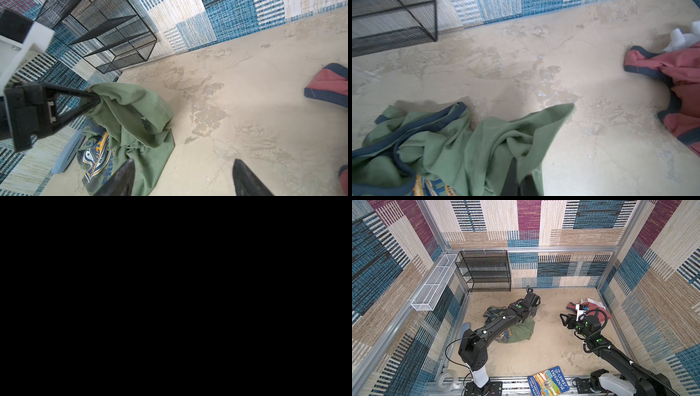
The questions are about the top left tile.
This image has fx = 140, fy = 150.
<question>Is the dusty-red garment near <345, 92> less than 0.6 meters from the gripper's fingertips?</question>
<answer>yes</answer>
